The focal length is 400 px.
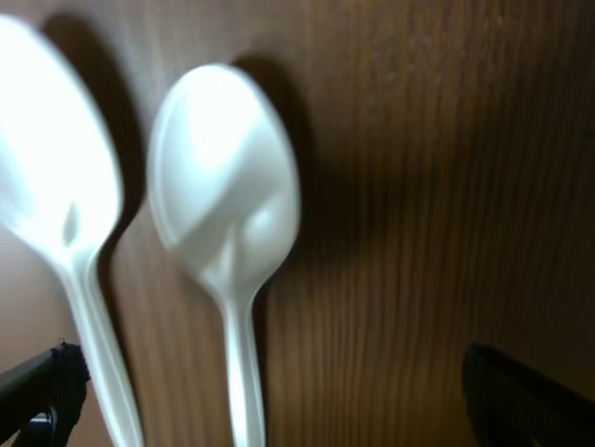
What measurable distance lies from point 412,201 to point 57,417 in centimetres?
10.2

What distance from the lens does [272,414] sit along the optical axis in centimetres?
15.0

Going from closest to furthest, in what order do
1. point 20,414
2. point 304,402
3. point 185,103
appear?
point 20,414, point 185,103, point 304,402

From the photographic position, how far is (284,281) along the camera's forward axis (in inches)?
4.96

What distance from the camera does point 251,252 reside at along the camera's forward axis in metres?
0.117

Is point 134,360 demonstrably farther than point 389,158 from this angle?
Yes

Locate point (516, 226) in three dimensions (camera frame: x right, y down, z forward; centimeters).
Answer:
(6.3, 0.1, 12.0)

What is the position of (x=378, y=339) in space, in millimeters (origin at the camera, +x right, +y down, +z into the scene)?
(27, 39, 137)

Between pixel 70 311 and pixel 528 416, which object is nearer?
pixel 528 416

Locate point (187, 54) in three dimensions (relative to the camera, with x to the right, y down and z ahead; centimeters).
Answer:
(-2.7, -4.2, 9.9)

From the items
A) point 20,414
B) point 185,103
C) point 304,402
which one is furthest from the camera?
point 304,402

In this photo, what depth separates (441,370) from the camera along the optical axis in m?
0.142

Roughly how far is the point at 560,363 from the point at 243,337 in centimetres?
10.8

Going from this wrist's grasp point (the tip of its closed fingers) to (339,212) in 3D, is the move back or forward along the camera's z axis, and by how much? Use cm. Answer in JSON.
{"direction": "forward", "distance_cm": 2.2}

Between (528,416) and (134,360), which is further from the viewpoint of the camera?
(134,360)

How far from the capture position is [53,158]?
10.1 cm

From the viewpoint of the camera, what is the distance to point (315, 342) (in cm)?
13.7

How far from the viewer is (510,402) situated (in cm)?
7.9

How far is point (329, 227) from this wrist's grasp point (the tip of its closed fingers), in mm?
44

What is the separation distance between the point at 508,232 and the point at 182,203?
0.094 metres

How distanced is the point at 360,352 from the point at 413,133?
74mm

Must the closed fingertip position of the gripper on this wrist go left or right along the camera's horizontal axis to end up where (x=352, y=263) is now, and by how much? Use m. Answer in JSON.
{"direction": "right", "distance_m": 0.024}

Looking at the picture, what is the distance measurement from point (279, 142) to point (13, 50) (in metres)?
0.066

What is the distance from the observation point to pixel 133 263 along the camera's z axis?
123 millimetres

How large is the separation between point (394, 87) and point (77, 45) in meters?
0.081

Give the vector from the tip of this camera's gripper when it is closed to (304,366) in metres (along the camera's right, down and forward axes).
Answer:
(0.010, 0.016, 0.046)

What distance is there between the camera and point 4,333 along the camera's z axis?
0.437 feet
